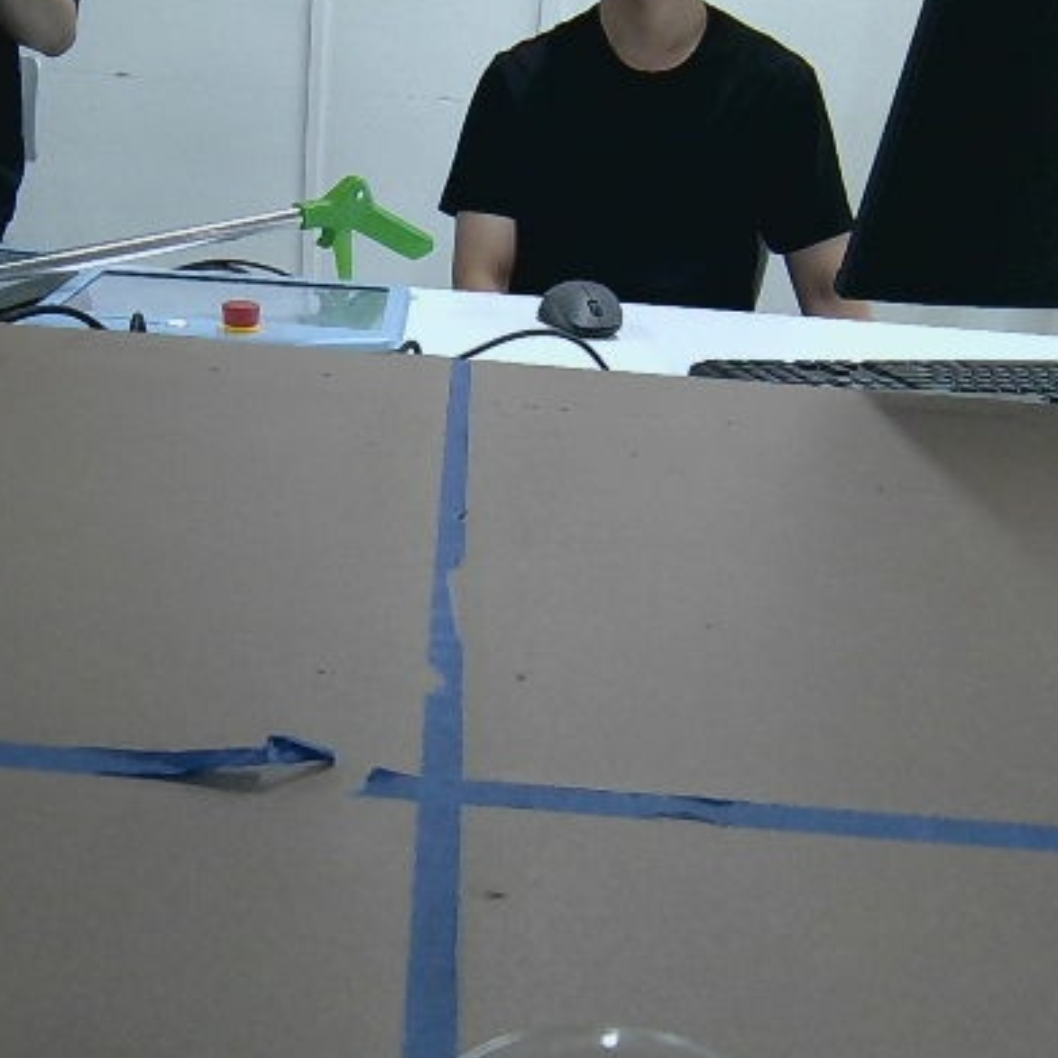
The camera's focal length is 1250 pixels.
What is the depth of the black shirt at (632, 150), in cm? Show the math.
Actual size ≈ 49.4 cm
Endpoints: (460, 137), (838, 167)
Size in pixels = √((838 - 460)² + (167 - 137)²) = 379 px
Distance from the camera = focal length × actual size / size in pixels = 1250 × 49.4 / 379 = 162.9 cm
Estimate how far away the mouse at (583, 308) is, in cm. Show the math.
Actual size ≈ 7.7 cm
Endpoints: (539, 308), (621, 308)
Size in pixels = 621 - 539 = 82 px
Distance from the camera = focal length × actual size / size in pixels = 1250 × 7.7 / 82 = 117.4 cm
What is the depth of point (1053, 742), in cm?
33.5
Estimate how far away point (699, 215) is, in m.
1.608
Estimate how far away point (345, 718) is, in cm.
32.1
